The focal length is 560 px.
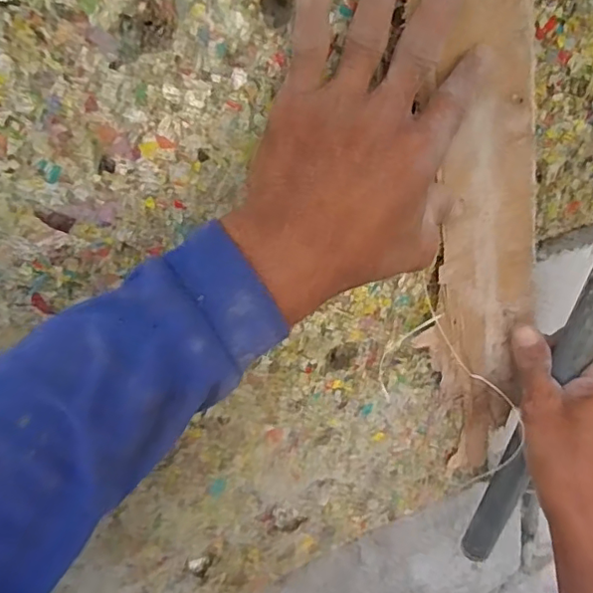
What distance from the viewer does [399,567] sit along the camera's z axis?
53.8cm

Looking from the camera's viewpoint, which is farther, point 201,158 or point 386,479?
point 386,479

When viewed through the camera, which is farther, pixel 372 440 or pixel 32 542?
pixel 372 440

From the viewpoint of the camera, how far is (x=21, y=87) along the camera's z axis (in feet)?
0.794

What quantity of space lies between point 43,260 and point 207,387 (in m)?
0.102

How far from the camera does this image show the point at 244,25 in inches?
10.26

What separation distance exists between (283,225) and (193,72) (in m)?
0.087

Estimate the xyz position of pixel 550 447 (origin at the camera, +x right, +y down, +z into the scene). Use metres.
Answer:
(0.164, 0.096, 0.350)

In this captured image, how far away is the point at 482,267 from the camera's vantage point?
35.9 cm

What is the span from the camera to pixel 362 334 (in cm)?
36.7

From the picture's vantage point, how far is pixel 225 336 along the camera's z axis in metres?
0.237

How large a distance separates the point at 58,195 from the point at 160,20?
9.2 centimetres

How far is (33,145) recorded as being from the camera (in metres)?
0.255

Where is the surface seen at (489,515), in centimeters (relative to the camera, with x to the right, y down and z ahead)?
(16.4, 18.3, 47.2)

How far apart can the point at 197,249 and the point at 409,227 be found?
3.93 inches

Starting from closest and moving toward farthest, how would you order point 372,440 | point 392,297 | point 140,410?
point 140,410
point 392,297
point 372,440

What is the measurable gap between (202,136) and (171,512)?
232mm

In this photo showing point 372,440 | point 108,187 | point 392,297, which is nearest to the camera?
point 108,187

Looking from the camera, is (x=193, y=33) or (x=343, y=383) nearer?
(x=193, y=33)

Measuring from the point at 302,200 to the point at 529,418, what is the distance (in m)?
0.226

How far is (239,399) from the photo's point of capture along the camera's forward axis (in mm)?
353

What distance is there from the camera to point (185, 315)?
0.770ft

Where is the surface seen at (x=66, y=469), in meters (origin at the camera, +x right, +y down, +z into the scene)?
(-0.087, 0.065, 0.239)
